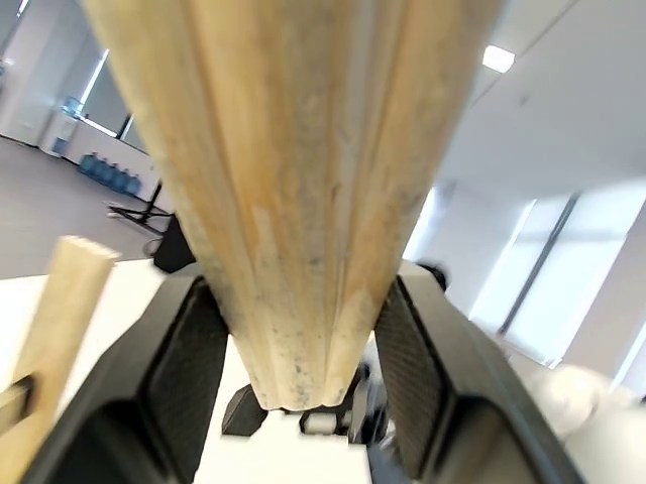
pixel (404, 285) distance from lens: 70 millimetres
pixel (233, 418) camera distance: 235 millimetres
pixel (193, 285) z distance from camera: 70 millimetres
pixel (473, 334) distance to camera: 60 millimetres
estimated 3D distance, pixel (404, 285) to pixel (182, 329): 48 millimetres
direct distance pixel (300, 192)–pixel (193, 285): 36 millimetres
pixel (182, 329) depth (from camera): 61 millimetres
